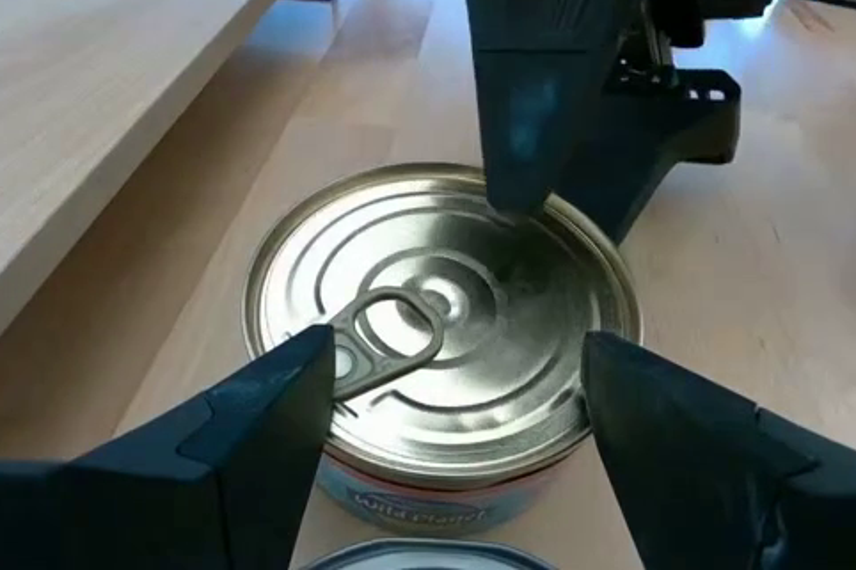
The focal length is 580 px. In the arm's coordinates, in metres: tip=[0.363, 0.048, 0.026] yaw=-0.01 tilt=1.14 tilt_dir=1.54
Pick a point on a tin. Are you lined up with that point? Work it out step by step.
Tin: pixel (450, 443)
Where the gripper would land if it went straight down: (458, 364)
Error right in the picture ≈ -0.002 m
Error up in the picture ≈ -0.016 m
Picture right, in the arm's axes = (cos(yaw), sin(yaw)) = (cos(-0.01), sin(-0.01)) = (1.000, -0.010)
Picture up, in the arm's axes = (-sin(yaw), cos(yaw)) = (0.010, 1.000)
Move = error right × picture right + error up × picture up = -0.002 × (1.000, -0.010) + (-0.016) × (0.010, 1.000) = (-0.002, -0.016) m
Goal = tip + move = (0.363, 0.048) + (-0.002, -0.016) = (0.361, 0.032) m
Length of the move = √((-0.002)² + (-0.016)²) = 0.016 m
Lined up (within 0.02 m)? 0.016 < 0.02, so yes
